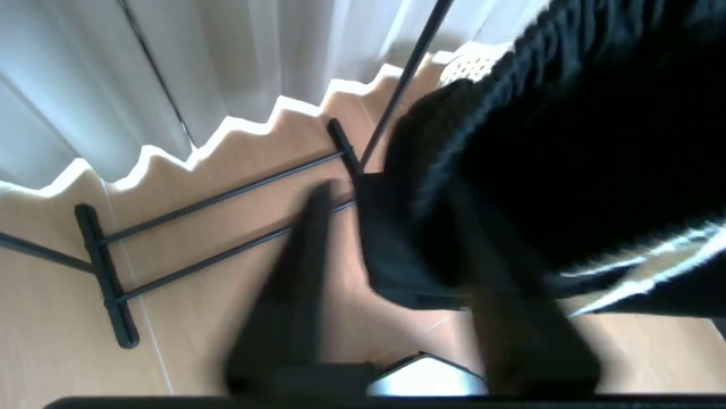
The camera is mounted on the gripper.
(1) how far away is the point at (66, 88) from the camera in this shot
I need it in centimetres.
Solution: 76.1 cm from the camera.
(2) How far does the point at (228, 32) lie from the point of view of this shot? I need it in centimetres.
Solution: 83.9 cm.
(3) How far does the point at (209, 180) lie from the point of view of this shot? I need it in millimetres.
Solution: Looks like 1146 mm.
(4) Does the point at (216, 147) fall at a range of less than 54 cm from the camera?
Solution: no
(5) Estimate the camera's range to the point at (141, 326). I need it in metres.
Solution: Its depth is about 0.967 m.
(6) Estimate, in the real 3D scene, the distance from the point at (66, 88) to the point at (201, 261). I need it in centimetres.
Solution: 52.1 cm or so.
